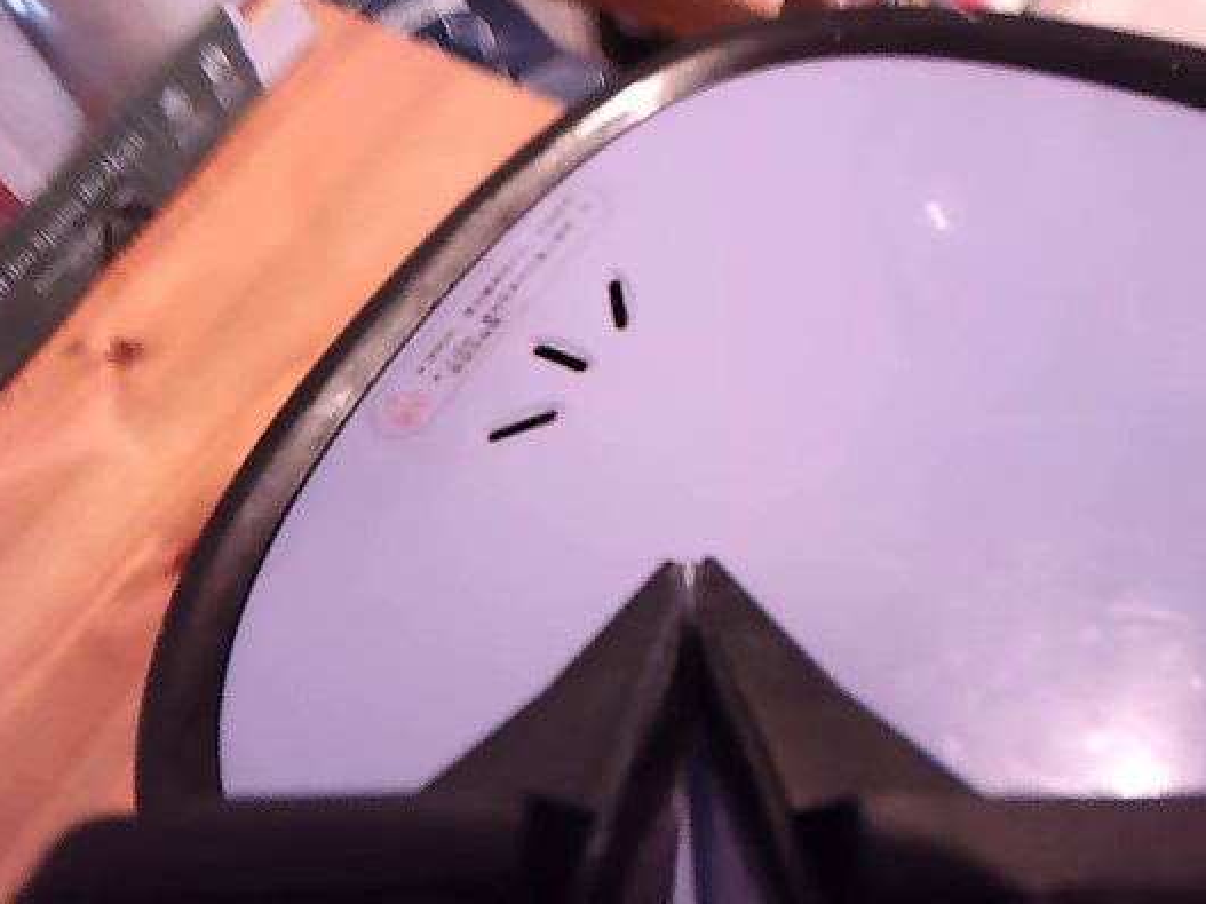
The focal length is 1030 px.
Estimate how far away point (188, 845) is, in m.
0.056
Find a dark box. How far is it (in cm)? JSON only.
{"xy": [78, 207], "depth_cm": 42.3}
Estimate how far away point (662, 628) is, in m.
0.110
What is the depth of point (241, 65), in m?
0.473
